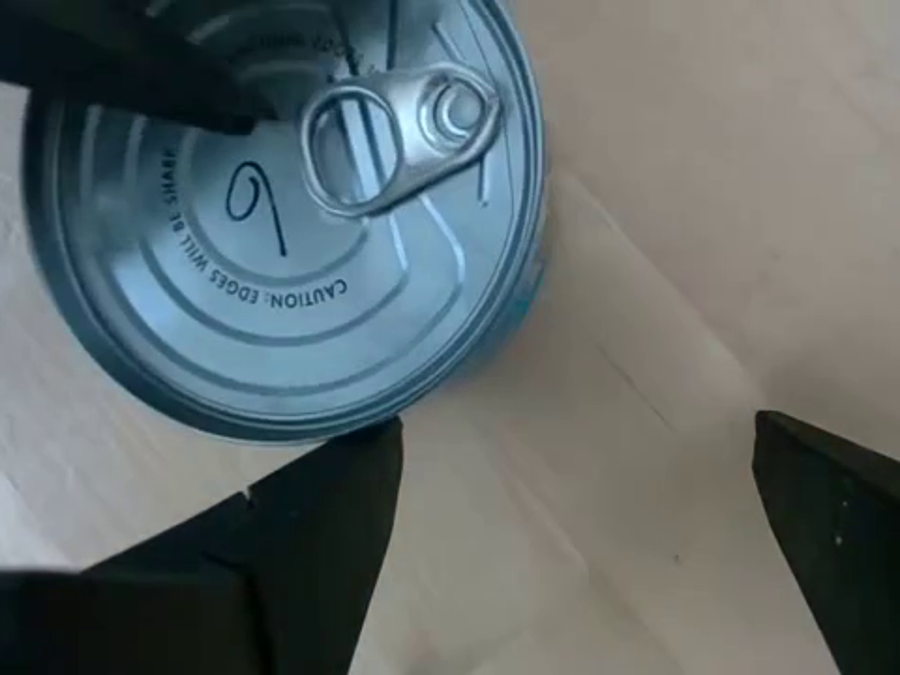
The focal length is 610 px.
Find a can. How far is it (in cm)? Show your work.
Location: (280, 315)
Edges: (29, 221), (542, 221)
Size in pixels = 542 - 29 = 513 px
Actual size ~ 8.7 cm
Depth = focal length * actual size / size in pixels = 610 * 8.7 / 513 = 10.3 cm
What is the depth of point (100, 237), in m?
0.104
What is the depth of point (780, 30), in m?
0.112
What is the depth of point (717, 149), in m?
0.114
